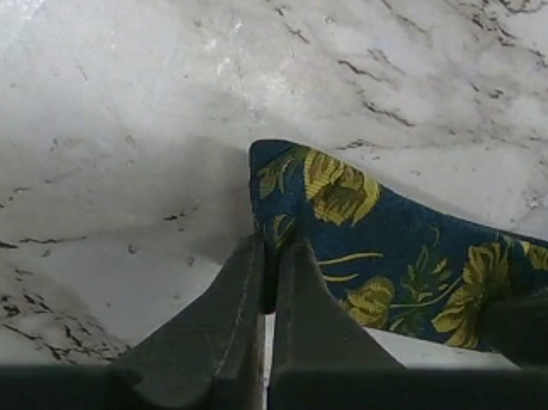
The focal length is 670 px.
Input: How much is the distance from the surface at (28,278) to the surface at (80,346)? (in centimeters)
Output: 2.1 cm
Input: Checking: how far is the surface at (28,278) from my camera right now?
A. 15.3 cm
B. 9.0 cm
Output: A
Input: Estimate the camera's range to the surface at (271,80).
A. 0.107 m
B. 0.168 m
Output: B
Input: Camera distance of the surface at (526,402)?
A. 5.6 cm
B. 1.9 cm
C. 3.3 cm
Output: C
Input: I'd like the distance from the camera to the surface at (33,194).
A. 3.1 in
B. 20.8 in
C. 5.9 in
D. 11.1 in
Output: C
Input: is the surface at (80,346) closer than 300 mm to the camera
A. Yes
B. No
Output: A
